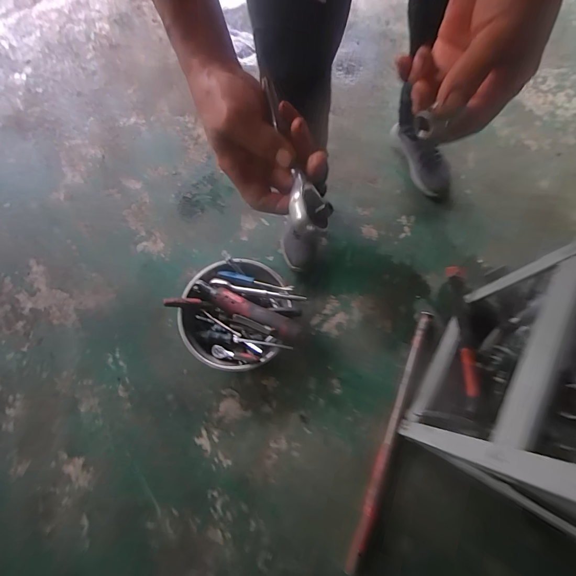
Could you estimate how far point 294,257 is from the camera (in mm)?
973

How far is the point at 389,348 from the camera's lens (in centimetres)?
88.7

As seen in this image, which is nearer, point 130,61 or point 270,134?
point 270,134

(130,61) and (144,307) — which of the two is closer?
(144,307)

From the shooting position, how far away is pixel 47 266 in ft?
3.16

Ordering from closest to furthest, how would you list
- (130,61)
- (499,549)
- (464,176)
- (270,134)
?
(270,134)
(499,549)
(464,176)
(130,61)

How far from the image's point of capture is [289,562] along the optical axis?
722 mm

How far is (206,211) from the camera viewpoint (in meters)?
1.03

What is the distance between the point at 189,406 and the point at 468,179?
100.2cm

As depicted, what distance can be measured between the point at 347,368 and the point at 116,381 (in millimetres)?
569

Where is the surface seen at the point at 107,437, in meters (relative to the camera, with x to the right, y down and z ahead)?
(-0.420, 0.348, 0.818)

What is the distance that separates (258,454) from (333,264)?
521 millimetres

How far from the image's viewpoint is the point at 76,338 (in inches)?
34.99

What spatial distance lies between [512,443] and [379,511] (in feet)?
1.54

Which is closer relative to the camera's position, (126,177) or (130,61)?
(126,177)

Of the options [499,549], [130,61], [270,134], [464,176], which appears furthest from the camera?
[130,61]

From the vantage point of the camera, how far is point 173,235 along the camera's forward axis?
3.284 feet

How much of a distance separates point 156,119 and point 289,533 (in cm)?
121.1

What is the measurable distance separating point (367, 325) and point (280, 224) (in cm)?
36.5

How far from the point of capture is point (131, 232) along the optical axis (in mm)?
1004

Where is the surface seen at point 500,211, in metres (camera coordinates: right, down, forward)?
(0.624, -0.223, 1.030)

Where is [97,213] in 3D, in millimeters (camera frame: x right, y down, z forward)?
(-556, -218, 1026)

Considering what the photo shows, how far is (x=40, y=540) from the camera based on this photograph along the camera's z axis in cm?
73.5
